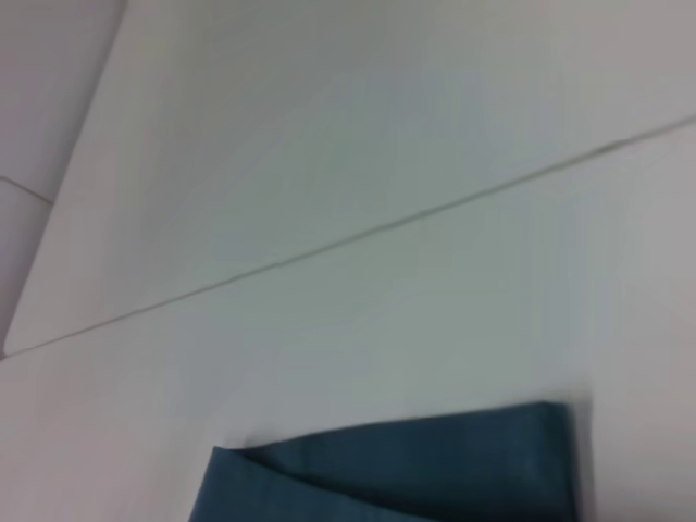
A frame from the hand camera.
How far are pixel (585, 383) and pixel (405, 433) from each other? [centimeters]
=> 9.3 cm or so.
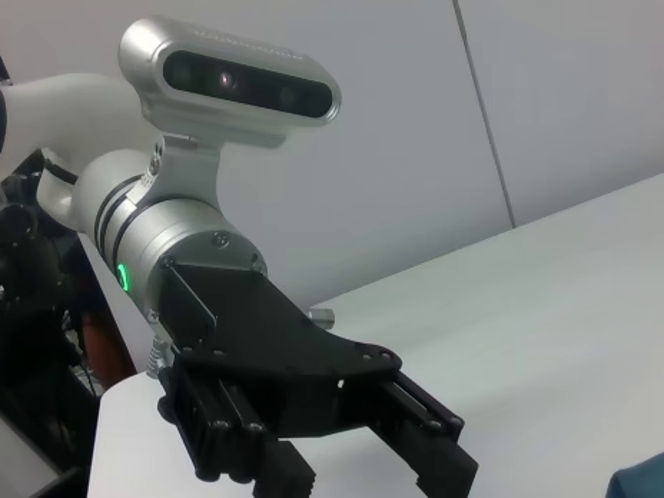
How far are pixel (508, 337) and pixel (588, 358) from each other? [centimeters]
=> 7.8 cm or so.
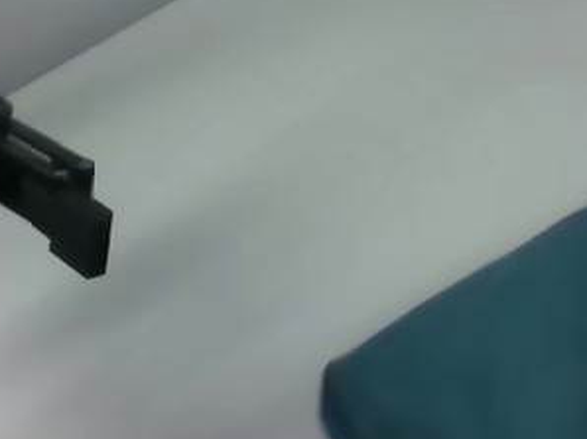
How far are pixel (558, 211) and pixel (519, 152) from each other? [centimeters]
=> 5.0 cm or so.
